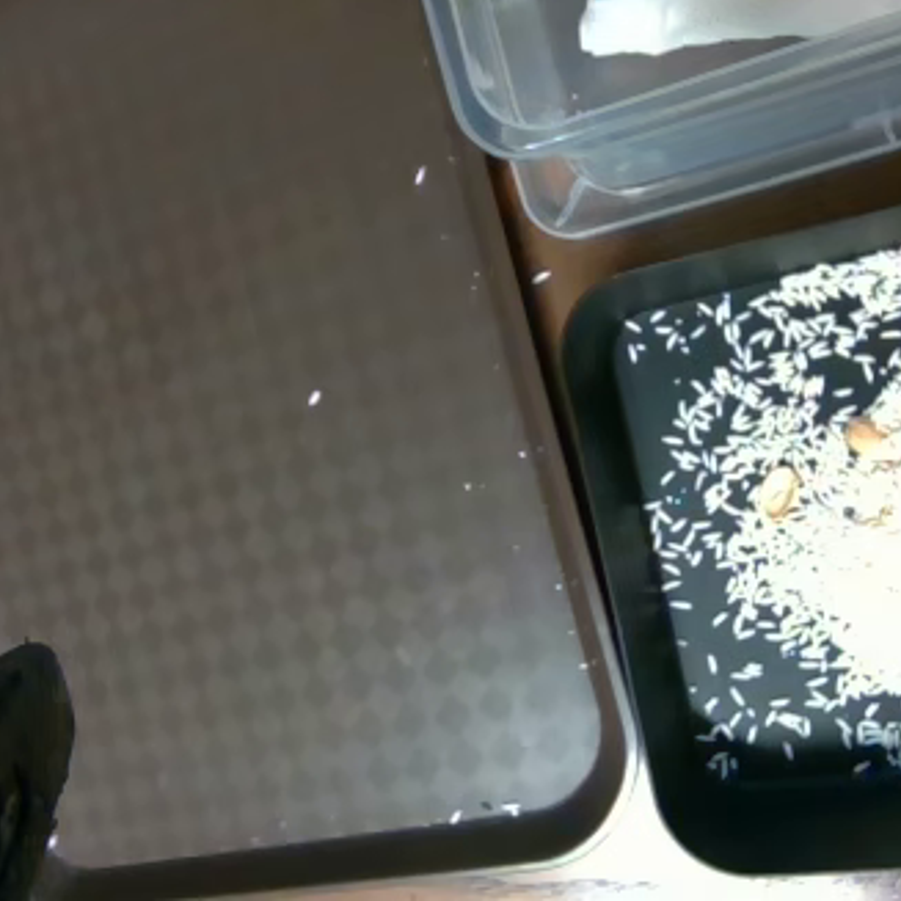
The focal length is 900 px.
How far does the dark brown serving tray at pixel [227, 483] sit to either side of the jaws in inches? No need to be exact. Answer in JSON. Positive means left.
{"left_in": 4}
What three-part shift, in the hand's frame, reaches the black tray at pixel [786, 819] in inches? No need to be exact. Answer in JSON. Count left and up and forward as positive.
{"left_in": -4, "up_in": -7, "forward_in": 5}
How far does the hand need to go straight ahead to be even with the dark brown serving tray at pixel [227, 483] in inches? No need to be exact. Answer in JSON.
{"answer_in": 9}
